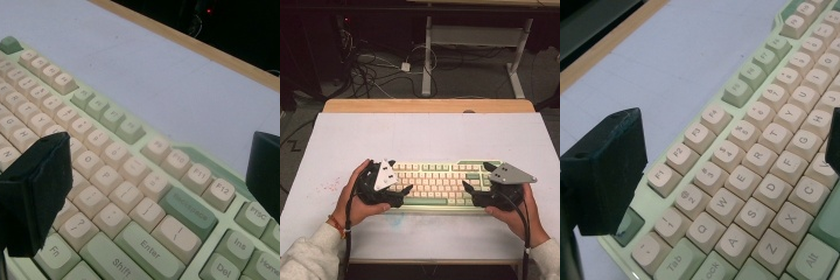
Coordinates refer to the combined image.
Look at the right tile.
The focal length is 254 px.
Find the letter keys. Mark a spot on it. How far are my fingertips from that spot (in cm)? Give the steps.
Where the fingertips would meet: at (734, 129), depth ≈ 10.8 cm
Letter keys: at (751, 175), depth ≈ 15.6 cm
Forward = object depth − fingertip depth = 15.6 − 10.8 = 4.8 cm
Right of the fingertips ≈ 1.2 cm
Down from the fingertips ≈ 2.6 cm
Total distance = √(forward² + right² + down²) = √(4.8² + 1.2² + 2.6²) = 5.6 cm
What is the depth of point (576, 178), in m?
0.070
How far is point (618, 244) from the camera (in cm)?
15.7
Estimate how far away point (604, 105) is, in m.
0.295
